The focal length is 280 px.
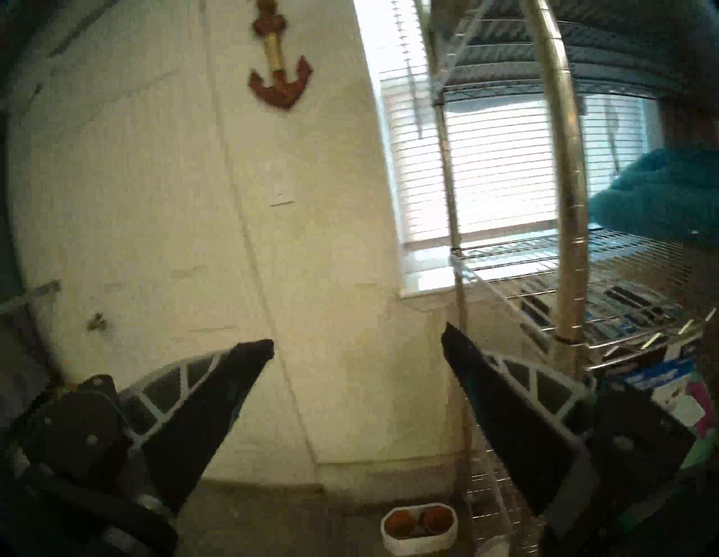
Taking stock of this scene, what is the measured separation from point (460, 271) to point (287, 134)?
0.532 m

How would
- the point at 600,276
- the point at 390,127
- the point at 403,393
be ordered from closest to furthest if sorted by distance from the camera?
the point at 600,276 → the point at 390,127 → the point at 403,393

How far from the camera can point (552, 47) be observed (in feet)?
0.518

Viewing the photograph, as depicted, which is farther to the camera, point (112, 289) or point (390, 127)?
point (112, 289)

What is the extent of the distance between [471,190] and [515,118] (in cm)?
23.3

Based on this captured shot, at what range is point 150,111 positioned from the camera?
0.700 m

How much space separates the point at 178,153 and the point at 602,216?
3.780 ft

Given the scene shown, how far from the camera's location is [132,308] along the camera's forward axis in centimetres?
88.6

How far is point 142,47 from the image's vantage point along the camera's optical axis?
63.9cm

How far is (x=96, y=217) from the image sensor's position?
2.646 feet

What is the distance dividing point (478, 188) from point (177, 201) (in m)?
0.879

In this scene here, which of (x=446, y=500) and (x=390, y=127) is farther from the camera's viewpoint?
(x=446, y=500)

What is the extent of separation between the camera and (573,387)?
66mm

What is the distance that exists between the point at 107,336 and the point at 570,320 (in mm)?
1386

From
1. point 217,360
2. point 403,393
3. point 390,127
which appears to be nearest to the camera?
point 217,360

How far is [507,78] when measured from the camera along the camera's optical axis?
1.543 ft

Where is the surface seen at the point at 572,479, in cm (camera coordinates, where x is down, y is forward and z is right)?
(4.4, 4.5, 4.7)

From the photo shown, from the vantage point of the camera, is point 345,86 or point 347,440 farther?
point 347,440

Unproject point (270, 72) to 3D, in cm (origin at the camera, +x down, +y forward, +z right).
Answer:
(-49.2, 60.8, -20.8)

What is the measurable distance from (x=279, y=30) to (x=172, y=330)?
966 mm

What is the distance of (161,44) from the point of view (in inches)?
25.03

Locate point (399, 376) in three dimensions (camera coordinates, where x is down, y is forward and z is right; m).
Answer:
(0.312, 0.810, 0.131)

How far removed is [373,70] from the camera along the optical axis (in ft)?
2.066
